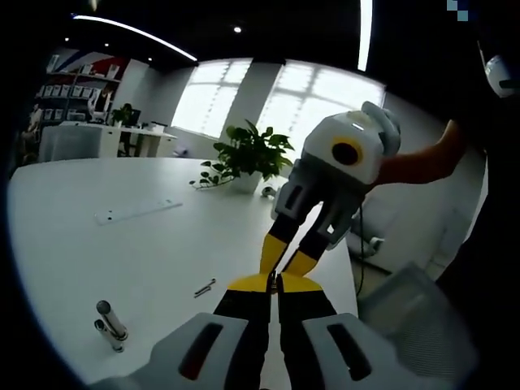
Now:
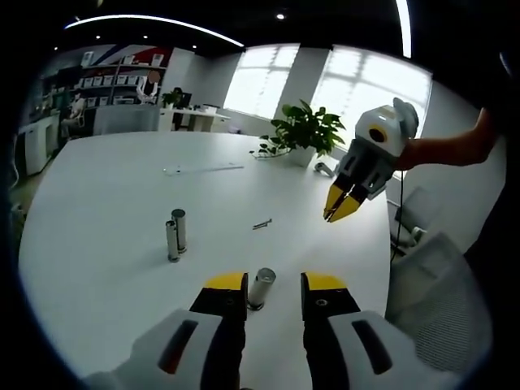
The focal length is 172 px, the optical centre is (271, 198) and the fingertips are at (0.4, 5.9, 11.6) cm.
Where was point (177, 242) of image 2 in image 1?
[113, 333]
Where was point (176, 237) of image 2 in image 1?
[112, 329]
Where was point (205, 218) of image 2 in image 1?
[141, 284]
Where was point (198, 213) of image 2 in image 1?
[133, 278]
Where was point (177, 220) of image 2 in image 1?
[106, 317]
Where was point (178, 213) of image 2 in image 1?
[104, 307]
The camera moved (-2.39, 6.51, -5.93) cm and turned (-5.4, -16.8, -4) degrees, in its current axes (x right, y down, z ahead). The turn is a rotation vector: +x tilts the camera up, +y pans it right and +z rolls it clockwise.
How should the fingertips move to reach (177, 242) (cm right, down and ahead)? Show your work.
Same point in image 1: (113, 333)
Lens distortion: too large to triangulate
Depth ≈ 20.9 cm
Right of the camera ≈ -13.2 cm
Down from the camera ≈ 6.2 cm
From the fingertips = (right, down, depth) − fingertips = (-13.2, 6.2, 20.9) − (0.4, 5.9, 11.6) = (-13.6, 0.3, 9.3) cm
Between the fingers? no
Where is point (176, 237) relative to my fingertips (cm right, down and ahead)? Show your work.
Same point in image 1: (112, 329)
Lens distortion: too large to triangulate
Depth ≈ 18.9 cm
Right of the camera ≈ -12.0 cm
Down from the camera ≈ 5.0 cm
From the fingertips = (right, down, depth) − fingertips = (-12.0, 5.0, 18.9) − (0.4, 5.9, 11.6) = (-12.4, -0.9, 7.3) cm
Between the fingers? no
